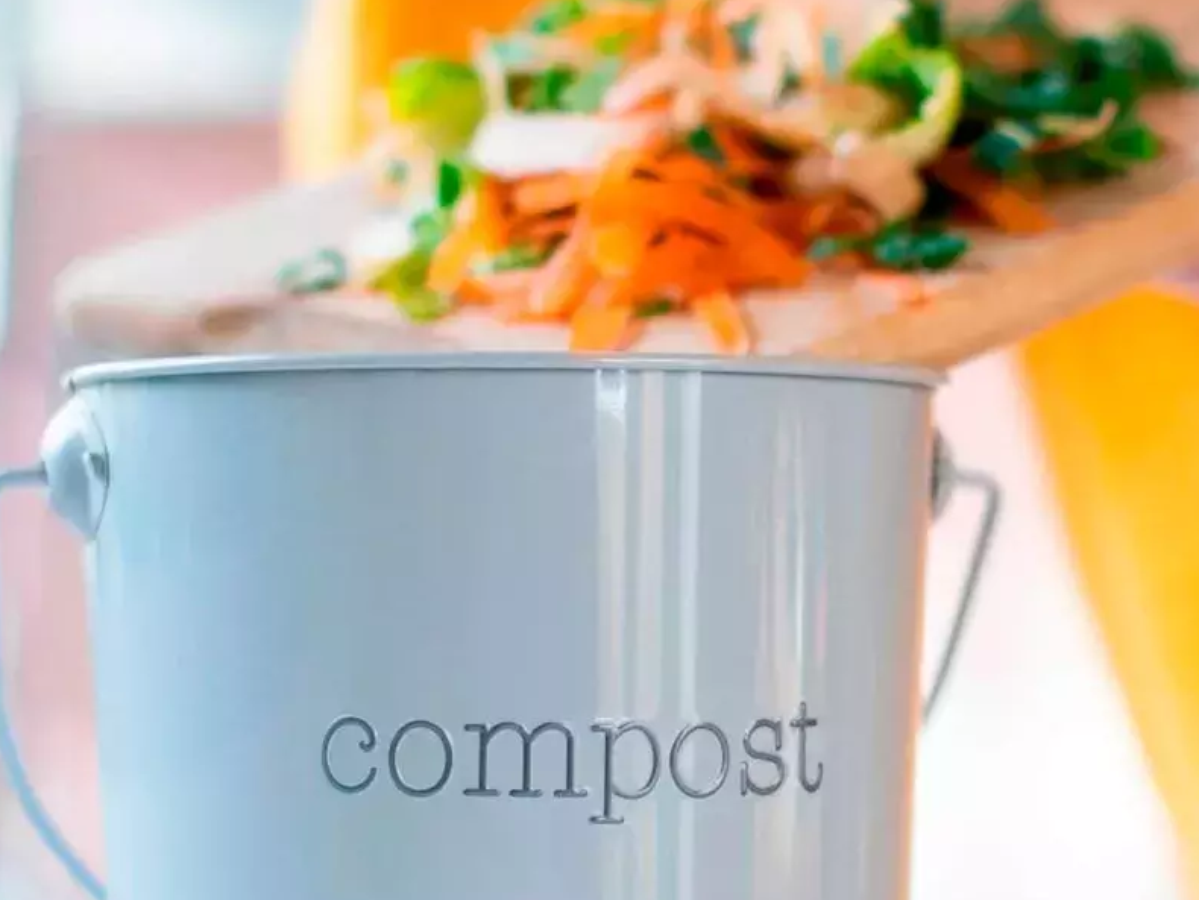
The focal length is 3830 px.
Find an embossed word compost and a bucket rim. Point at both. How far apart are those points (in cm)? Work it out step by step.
Embossed word compost: at (565, 750), depth ~ 72.2 cm
Bucket rim: at (501, 360), depth ~ 71.4 cm
Offset across the image ~ 7.4 cm
Depth offset = 72.2 - 71.4 = 0.8 cm
Straight-line distance = sqrt(offset across the image**2 + depth offset**2) = sqrt(7.4**2 + 0.8**2) = 7.4 cm
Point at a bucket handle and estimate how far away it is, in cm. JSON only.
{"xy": [90, 509], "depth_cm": 75.8}
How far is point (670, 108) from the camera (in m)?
0.922
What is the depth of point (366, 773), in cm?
72.5
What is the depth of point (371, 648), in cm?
72.4
